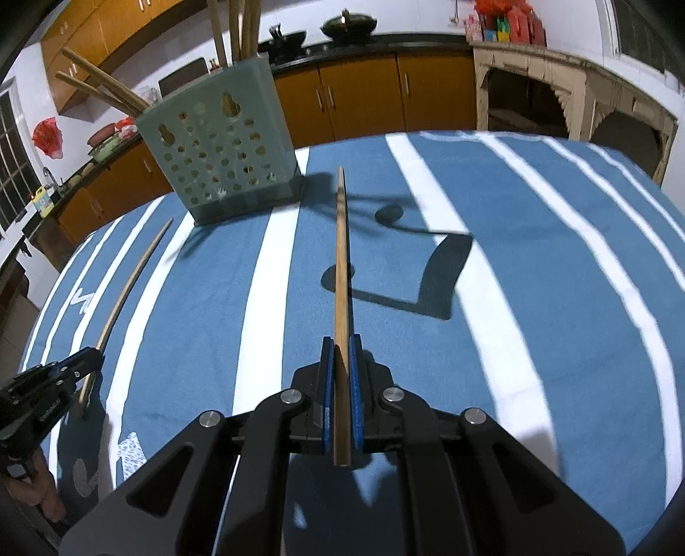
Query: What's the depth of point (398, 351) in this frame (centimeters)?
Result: around 12.9 centimeters
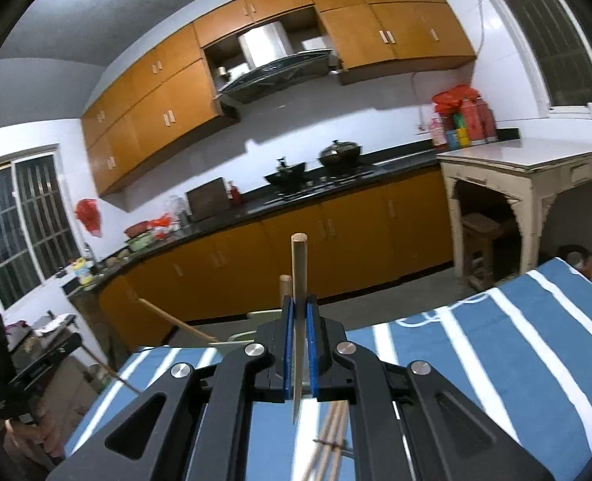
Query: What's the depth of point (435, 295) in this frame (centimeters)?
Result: around 126.4 centimeters
